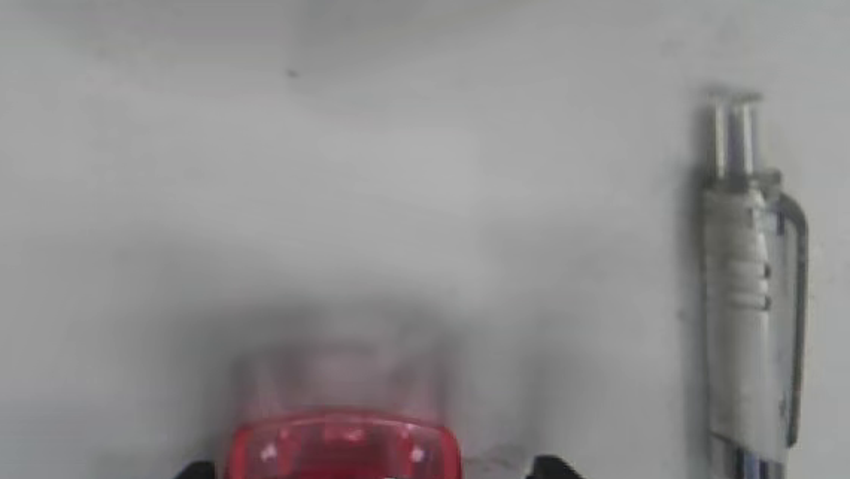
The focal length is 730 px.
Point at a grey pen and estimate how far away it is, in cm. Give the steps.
Location: (755, 227)
Opposite edges: (706, 353), (802, 350)
Size in the image = √((802 - 706)² + (353 - 350)²) = 96 px
True size ≈ 1.5 cm
Distance from the camera = focal length · true size / size in the image = 730 · 1.5 / 96 = 11.4 cm
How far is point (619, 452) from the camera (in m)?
0.130
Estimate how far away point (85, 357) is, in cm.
11.8
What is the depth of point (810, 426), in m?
0.130
